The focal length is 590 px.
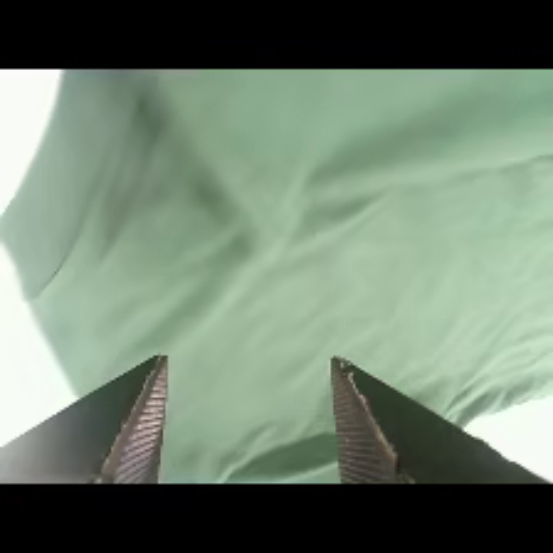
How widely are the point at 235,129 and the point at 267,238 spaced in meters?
0.054

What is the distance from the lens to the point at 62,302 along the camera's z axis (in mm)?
220

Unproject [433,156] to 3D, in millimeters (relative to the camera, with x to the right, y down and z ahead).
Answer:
(78, -57, 263)

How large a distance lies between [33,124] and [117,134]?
25 mm

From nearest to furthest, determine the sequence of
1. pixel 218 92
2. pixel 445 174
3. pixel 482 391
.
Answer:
pixel 218 92
pixel 445 174
pixel 482 391

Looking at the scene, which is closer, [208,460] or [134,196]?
[134,196]

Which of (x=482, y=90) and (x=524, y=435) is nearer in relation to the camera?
(x=482, y=90)

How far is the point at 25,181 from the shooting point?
0.185 meters

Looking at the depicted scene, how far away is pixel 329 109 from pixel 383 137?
1.30 inches

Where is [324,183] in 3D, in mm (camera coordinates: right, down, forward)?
(27, -42, 243)

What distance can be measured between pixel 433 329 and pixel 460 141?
0.125 m

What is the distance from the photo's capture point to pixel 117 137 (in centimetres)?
18.9

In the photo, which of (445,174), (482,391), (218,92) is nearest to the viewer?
(218,92)

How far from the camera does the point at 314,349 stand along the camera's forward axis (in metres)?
0.310

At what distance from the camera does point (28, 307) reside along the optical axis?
0.214 m

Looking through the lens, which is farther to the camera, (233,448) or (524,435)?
(524,435)

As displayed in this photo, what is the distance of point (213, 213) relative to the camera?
22.6 centimetres

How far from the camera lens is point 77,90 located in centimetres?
17.5

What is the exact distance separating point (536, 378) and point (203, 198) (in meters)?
0.350

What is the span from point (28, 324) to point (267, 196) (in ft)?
0.337

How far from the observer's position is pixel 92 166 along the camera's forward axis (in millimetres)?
192

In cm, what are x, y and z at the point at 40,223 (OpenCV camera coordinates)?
(-7.2, -2.1, 19.6)

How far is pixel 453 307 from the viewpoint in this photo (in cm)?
34.6
